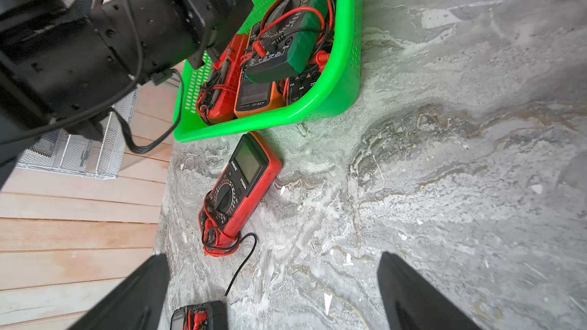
Prompt: If a waterline drawn on the image rose steadily from its bottom edge, which of the dark green multimeter at pixel (x=285, y=61) or the red multimeter at pixel (x=253, y=167) would it reach first?
Response: the red multimeter

Prompt: If a photographer sorted just the dark green multimeter at pixel (x=285, y=61) and the red multimeter at pixel (x=253, y=167) into near and far layers, would the dark green multimeter at pixel (x=285, y=61) go in the foreground or the background?
Response: the foreground

Prompt: For an observer way out past the dark green multimeter at pixel (x=285, y=61) and the red multimeter at pixel (x=253, y=167), facing the camera, which would be the background object, the dark green multimeter at pixel (x=285, y=61) or the red multimeter at pixel (x=253, y=167)?
Response: the dark green multimeter

